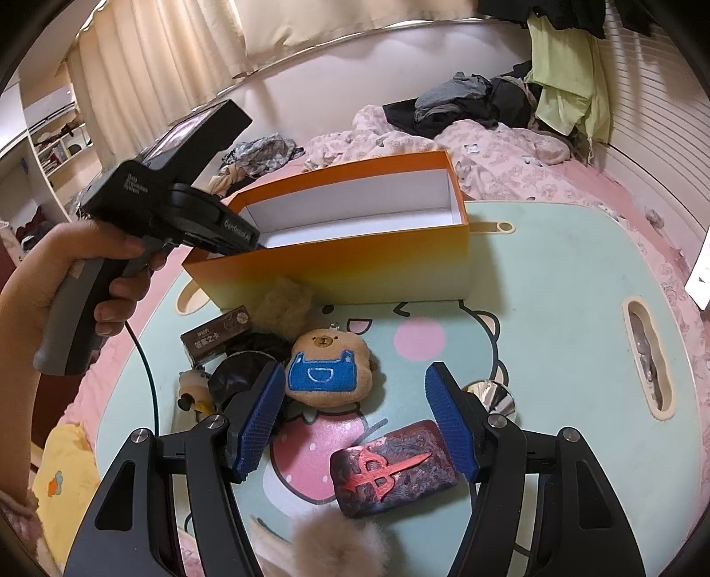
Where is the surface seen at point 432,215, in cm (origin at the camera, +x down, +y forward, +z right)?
(-8.3, 25.9, 8.0)

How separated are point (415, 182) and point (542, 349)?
0.189m

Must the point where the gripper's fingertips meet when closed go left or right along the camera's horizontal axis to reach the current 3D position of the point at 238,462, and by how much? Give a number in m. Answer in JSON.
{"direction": "left", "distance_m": 0.033}

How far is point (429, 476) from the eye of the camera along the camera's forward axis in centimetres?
10.0

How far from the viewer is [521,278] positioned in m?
0.187

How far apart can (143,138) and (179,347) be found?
197.3 centimetres

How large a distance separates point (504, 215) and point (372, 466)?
10.08 inches

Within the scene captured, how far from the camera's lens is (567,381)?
0.125 metres

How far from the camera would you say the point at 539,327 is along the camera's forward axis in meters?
0.156

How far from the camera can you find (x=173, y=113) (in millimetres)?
1095

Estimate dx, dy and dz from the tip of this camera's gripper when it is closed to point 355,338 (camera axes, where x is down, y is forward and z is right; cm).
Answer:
(-1.1, 3.8, 0.0)

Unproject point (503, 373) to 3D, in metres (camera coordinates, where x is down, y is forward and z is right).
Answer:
(0.047, 0.146, 0.093)

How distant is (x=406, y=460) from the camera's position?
0.107 m

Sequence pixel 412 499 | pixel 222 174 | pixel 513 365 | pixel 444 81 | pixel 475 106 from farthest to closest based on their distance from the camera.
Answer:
1. pixel 222 174
2. pixel 444 81
3. pixel 475 106
4. pixel 513 365
5. pixel 412 499

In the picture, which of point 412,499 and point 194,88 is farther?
point 194,88

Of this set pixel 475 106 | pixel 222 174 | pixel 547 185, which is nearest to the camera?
pixel 547 185

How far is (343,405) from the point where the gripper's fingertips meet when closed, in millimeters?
47

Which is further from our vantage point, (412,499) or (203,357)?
(203,357)

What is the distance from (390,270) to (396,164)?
0.127 meters

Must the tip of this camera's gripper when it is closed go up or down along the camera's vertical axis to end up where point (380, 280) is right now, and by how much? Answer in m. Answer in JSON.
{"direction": "up", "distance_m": 0.048}

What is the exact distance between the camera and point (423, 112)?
826mm

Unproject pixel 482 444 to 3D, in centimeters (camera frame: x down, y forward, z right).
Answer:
(4.3, 6.5, 3.8)

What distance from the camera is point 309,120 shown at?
1223 millimetres

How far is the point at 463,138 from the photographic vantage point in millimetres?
696

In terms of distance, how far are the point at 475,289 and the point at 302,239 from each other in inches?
7.48

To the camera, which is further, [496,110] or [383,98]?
[383,98]

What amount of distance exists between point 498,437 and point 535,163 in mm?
668
